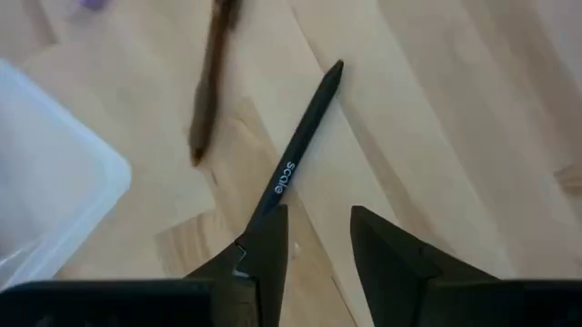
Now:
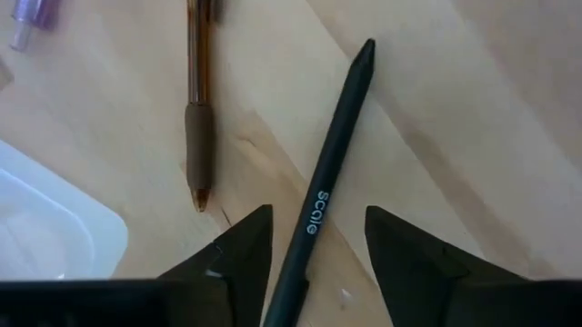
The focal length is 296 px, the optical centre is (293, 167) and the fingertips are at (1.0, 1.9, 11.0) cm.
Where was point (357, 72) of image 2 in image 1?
[328, 81]
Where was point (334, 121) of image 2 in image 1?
[306, 113]
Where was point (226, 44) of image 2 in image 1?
[235, 46]
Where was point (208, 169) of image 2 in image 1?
[207, 134]
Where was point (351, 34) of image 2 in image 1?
[326, 52]
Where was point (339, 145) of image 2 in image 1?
[308, 132]
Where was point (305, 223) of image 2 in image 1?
[274, 185]
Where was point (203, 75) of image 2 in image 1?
[215, 65]
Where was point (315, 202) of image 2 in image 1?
[283, 169]
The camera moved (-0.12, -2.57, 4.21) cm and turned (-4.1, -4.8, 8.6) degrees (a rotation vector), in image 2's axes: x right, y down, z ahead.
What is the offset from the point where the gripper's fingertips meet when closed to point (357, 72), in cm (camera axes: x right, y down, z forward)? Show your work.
Match in image 1: (328, 81)
Lens distortion: small
With the camera's turn undone = (328, 81) rotated by (4.1, 4.8, -8.6) degrees = (339, 50)
Shift in y = 50 - 72 = -22 px
Pixels from centre = 50 - 167 = -117 px
Depth = (focal length * move down - pixels from centre * move ahead) / shift = (296 * (-2.57) - (-117) * 4.21) / (-22) = (-760.72 - (-492.57)) / (-22) = -268.15 / (-22) = 12.2 cm
Right of the camera = (x - centre x) * depth / focal length = (357 - 293) * 12.2 / 296 = 2.6 cm
Down from the camera = (y - centre y) * depth / focal length = (72 - 167) * 12.2 / 296 = -3.9 cm
Offset = (right, down, depth) - fingertips = (2.6, -3.9, 12.2) - (1.0, 1.9, 11.0) = (1.6, -5.8, 1.2) cm
Between the fingers? no
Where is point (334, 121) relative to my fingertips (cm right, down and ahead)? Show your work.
Match in image 1: (306, 113)
Lens distortion: small
With the camera's turn undone = (306, 113) rotated by (4.1, 4.8, -8.6) degrees = (321, 87)
Shift in y = 87 - 121 = -34 px
Pixels from centre = 87 - 167 = -80 px
Depth = (focal length * move down - pixels from centre * move ahead) / shift = (296 * (-2.57) - (-80) * 4.21) / (-34) = (-760.72 - (-336.8)) / (-34) = -423.92 / (-34) = 12.5 cm
Right of the camera = (x - centre x) * depth / focal length = (334 - 293) * 12.5 / 296 = 1.7 cm
Down from the camera = (y - centre y) * depth / focal length = (121 - 167) * 12.5 / 296 = -1.9 cm
Offset = (right, down, depth) - fingertips = (1.7, -1.9, 12.5) - (1.0, 1.9, 11.0) = (0.7, -3.8, 1.5) cm
Between the fingers? no
